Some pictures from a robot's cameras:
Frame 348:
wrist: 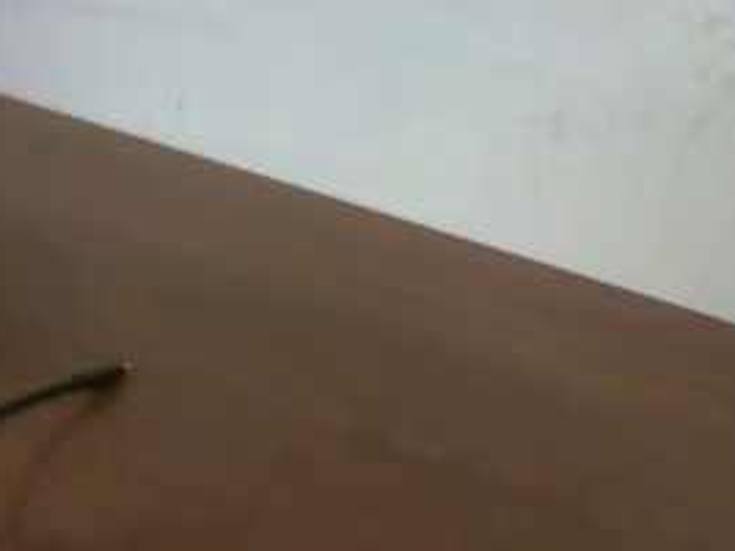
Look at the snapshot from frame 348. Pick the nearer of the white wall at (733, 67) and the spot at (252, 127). white wall at (733, 67)
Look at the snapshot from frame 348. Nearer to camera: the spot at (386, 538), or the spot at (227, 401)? spot at (386, 538)
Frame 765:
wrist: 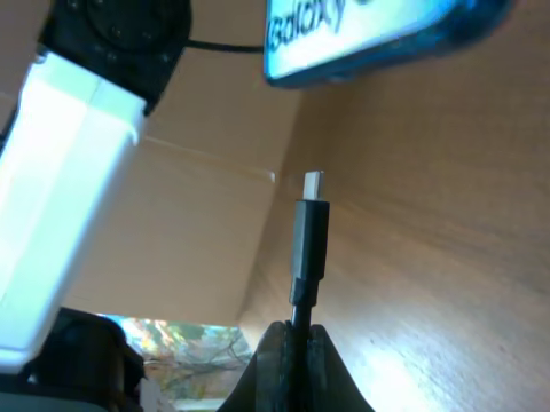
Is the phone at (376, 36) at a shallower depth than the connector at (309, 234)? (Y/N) Y.
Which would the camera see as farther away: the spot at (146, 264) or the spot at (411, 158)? spot at (146, 264)
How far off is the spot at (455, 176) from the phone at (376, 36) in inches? 15.8
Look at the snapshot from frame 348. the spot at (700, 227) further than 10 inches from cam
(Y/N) Y.
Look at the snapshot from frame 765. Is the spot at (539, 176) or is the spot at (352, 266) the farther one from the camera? spot at (352, 266)
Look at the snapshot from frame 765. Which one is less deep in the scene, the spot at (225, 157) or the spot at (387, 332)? spot at (387, 332)
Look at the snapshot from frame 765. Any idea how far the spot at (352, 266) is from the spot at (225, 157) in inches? 17.0
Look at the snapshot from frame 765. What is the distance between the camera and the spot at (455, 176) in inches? 16.1
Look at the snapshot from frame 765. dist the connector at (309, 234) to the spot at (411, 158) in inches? 17.1
